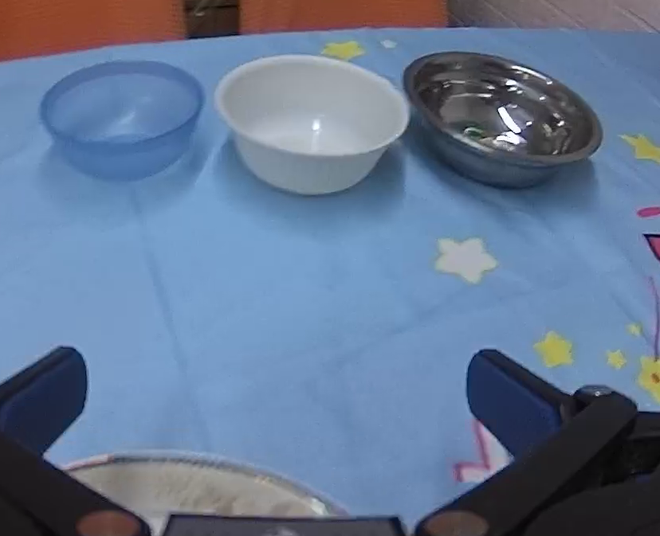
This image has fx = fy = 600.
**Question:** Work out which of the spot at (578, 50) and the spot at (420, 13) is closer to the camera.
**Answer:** The spot at (578, 50)

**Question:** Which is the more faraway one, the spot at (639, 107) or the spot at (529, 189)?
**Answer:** The spot at (639, 107)

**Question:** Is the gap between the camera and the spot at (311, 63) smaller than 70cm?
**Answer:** Yep

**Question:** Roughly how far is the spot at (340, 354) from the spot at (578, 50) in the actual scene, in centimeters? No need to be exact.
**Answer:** 49cm

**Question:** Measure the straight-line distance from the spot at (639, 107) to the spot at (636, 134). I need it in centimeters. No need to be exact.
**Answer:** 6cm

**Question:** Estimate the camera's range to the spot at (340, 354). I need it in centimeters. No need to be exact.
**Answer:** 28cm

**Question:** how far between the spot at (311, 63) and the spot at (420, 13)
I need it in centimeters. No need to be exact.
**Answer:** 70cm

